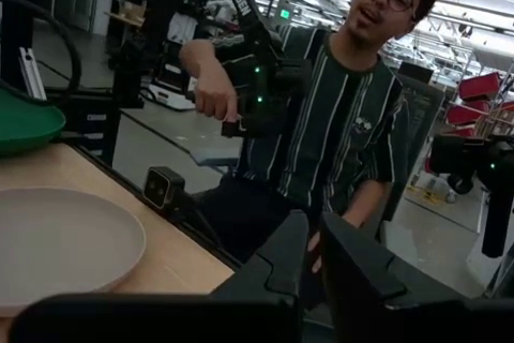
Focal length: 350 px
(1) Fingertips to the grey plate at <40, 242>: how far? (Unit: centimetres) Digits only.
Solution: 35.1
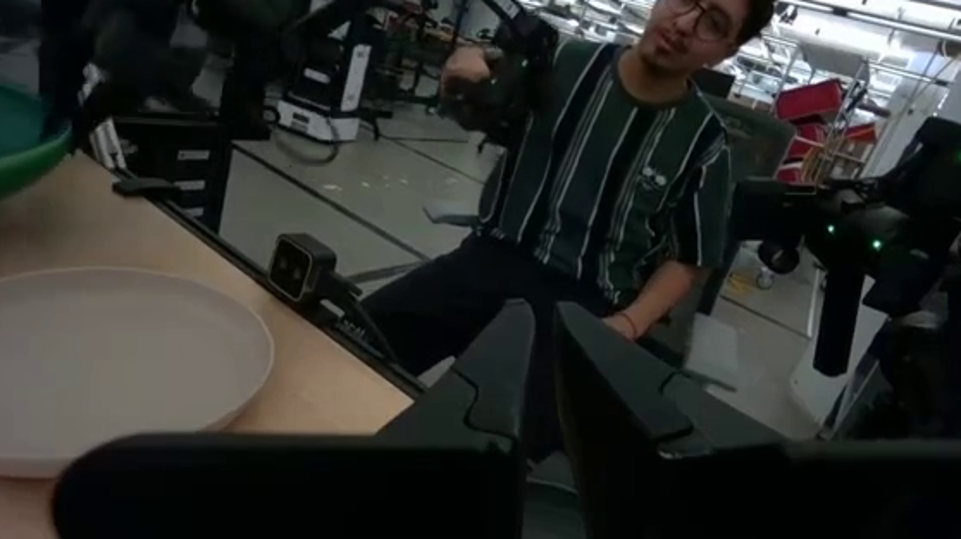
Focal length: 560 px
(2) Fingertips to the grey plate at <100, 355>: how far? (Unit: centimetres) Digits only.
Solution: 35.3
